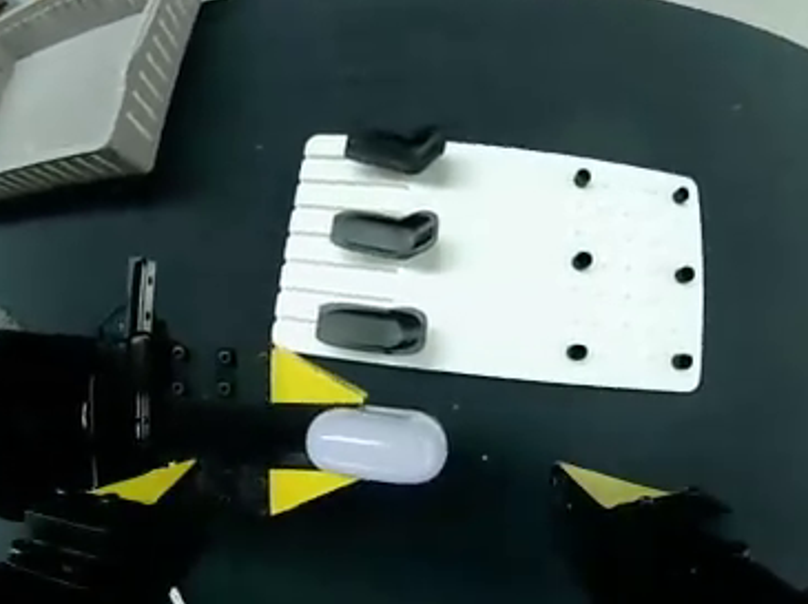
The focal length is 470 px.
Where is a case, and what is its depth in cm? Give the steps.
Location: (375, 448)
Edges: (306, 436), (449, 452)
Size in the image = √((449 − 306)² + (452 − 436)²) = 144 px
Real size ≈ 4.9 cm
Distance from the camera = focal length × real size / size in the image = 470 × 4.9 / 144 = 16.0 cm
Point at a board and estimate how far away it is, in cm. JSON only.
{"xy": [547, 275], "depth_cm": 29.6}
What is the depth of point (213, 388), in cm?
17.0
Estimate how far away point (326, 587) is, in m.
0.287
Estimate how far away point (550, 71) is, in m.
0.329
